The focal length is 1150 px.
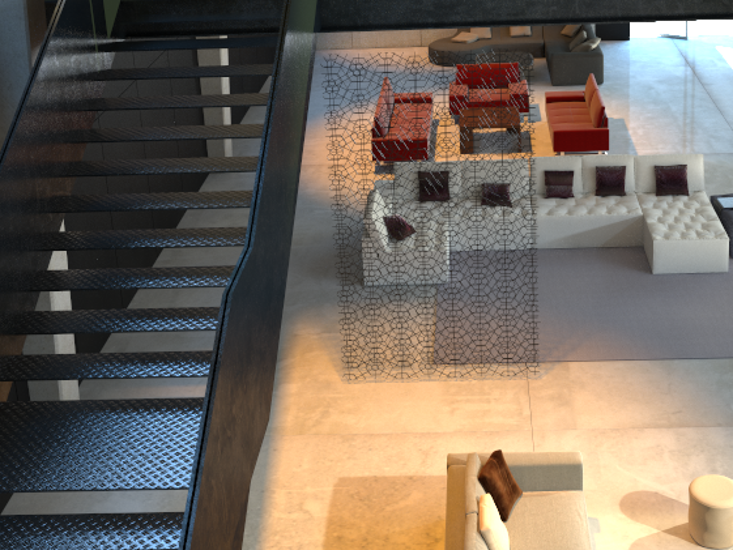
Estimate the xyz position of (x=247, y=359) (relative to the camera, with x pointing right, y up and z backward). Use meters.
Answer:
(-0.68, -0.48, -6.89)

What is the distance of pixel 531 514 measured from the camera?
8825 mm

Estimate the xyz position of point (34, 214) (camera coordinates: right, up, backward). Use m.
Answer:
(-2.30, 0.43, -8.19)

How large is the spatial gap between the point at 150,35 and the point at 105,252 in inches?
122

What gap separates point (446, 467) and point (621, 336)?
2.75m

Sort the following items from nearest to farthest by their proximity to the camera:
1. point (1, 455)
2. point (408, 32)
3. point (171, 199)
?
point (1, 455), point (171, 199), point (408, 32)

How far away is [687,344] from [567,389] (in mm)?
1485

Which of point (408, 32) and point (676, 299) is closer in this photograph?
point (676, 299)

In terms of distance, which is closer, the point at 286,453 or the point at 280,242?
the point at 280,242

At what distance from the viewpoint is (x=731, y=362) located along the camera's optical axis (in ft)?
36.9

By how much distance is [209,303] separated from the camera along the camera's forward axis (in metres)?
13.1

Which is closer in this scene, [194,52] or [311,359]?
[311,359]

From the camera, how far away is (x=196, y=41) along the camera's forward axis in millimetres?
9731

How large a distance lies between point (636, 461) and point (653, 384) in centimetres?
124

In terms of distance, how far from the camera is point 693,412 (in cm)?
1054

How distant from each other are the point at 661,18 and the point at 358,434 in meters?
4.56

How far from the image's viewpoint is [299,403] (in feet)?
36.7

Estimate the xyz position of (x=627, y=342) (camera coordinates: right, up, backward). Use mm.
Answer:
(2637, -680, -11695)

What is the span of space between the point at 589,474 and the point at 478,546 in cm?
207

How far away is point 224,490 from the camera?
20.7 ft

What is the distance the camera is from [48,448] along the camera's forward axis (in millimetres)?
7282

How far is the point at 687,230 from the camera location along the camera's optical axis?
13.0 m

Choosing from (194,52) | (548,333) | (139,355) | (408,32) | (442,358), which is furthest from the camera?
(408,32)
